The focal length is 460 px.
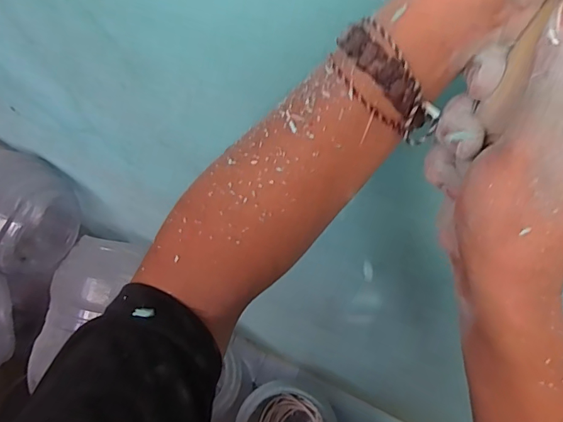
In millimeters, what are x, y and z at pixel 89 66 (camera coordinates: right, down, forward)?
(-242, -181, 559)

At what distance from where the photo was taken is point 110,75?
1.807 feet

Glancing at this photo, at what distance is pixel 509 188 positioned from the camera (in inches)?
7.00

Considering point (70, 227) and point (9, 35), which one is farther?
point (70, 227)

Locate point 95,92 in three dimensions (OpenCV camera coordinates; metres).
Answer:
(-0.250, -0.159, 0.598)

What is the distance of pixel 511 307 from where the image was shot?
19.8cm

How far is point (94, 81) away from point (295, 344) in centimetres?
89.3

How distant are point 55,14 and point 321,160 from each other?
44.2 cm

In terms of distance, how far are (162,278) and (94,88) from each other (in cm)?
42.9

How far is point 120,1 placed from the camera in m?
0.444

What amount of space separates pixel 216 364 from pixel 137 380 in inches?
1.94

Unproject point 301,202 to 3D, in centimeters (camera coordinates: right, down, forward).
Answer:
(1.0, -0.4, 24.0)

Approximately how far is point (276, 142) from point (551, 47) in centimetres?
12.1

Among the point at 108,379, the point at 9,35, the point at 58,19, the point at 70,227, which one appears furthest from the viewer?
the point at 70,227

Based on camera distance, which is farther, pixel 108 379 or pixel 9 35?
pixel 9 35

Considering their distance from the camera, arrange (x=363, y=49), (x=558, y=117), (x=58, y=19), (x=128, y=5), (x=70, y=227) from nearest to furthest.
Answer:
(x=558, y=117) < (x=363, y=49) < (x=128, y=5) < (x=58, y=19) < (x=70, y=227)

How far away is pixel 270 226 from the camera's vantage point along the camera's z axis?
9.58 inches

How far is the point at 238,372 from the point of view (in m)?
1.103

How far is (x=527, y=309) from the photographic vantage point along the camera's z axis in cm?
19.8

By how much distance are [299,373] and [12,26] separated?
3.563 ft

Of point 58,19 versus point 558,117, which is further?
point 58,19

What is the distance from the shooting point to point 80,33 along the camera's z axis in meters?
0.513

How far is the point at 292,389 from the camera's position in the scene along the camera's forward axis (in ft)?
3.506
